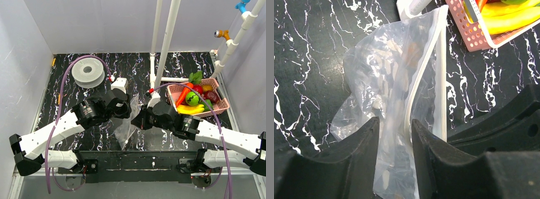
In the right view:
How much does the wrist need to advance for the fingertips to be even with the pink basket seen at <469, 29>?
Approximately 11.1 inches
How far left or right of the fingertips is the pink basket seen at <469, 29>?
6.2 inches right
